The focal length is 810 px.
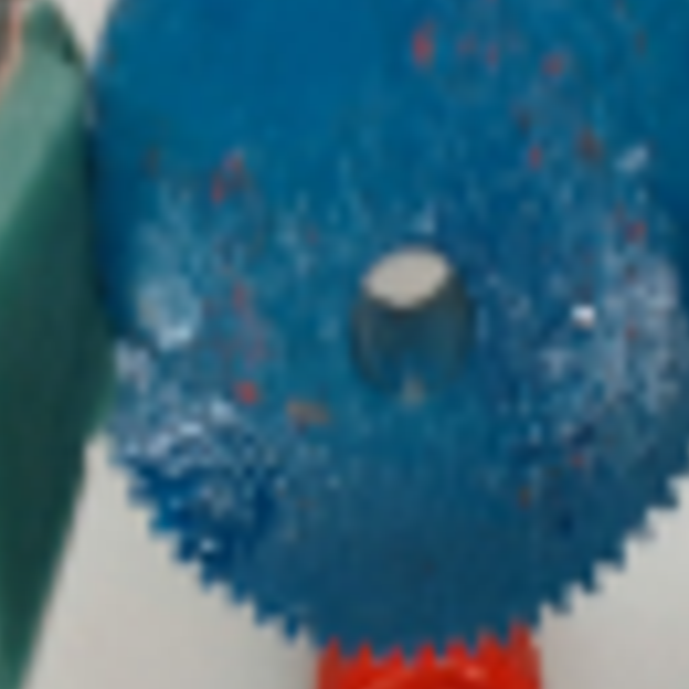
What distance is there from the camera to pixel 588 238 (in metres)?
0.098

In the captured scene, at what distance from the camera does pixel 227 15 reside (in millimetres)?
90

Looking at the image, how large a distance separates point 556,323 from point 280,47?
4.8cm

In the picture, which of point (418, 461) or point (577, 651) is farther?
point (577, 651)

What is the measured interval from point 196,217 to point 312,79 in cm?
2.2

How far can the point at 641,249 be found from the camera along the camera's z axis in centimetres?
9.8

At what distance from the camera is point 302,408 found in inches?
4.16

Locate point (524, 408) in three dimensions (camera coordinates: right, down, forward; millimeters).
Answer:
(24, 8, 105)

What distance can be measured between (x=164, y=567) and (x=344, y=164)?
327 millimetres

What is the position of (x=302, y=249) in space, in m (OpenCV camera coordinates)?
(-0.005, -0.012, 0.098)

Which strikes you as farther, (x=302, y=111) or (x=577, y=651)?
(x=577, y=651)

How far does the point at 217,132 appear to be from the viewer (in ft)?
0.306

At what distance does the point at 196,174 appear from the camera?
95 millimetres

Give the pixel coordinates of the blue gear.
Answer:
(408,302)

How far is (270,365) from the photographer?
104mm

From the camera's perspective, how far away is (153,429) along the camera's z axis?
0.108 meters

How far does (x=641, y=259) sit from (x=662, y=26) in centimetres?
2.9
